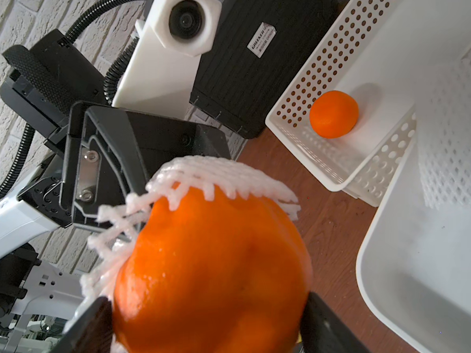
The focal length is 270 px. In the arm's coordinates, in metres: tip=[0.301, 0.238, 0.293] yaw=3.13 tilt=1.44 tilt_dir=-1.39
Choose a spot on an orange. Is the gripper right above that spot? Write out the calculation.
Orange: pixel (211, 286)
Spot straight below the gripper: (209, 310)
Gap right in the image ≈ 0.019 m
Gap up in the image ≈ -0.004 m
Image right, in the arm's axes = (cos(yaw), sin(yaw)) = (cos(3.13), sin(3.13)) = (-1.000, 0.012)
Image up, in the arm's axes = (-sin(yaw), cos(yaw)) = (-0.012, -1.000)
Move = gap right × image right + gap up × image up = 0.019 × (-1.000, 0.012) + (-0.004) × (-0.012, -1.000) = (-0.019, 0.004) m
New position = tip + move = (0.301, 0.238) + (-0.019, 0.004) = (0.282, 0.242) m
Length of the move = √((-0.019)² + 0.004²) = 0.019 m
Lined up (within 0.02 m)? 0.019 < 0.02, so yes
